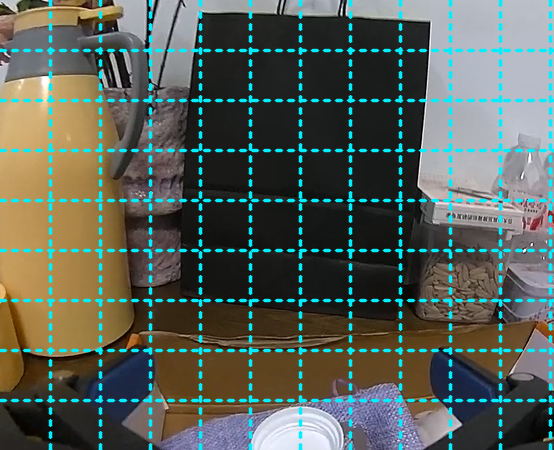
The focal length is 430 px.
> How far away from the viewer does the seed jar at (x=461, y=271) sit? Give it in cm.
42.9 cm
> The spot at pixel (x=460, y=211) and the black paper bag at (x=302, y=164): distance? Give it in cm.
16.7 cm
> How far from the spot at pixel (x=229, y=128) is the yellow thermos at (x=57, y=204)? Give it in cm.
20.0 cm
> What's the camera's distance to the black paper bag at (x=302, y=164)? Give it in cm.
43.8 cm
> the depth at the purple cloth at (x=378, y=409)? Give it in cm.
20.4 cm
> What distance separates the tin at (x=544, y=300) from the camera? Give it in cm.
40.8 cm
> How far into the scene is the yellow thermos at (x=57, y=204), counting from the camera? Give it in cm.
31.6 cm
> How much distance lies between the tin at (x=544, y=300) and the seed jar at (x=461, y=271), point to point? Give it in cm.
11.0 cm
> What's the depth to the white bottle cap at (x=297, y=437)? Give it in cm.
16.8 cm
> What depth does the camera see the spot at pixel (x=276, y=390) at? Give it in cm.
29.6 cm
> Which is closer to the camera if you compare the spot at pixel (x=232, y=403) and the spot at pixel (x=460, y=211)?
the spot at pixel (x=232, y=403)
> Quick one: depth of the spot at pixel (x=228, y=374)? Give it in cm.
28.7 cm
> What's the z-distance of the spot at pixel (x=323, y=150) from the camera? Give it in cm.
43.1 cm
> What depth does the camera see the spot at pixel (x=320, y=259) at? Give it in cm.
45.5 cm
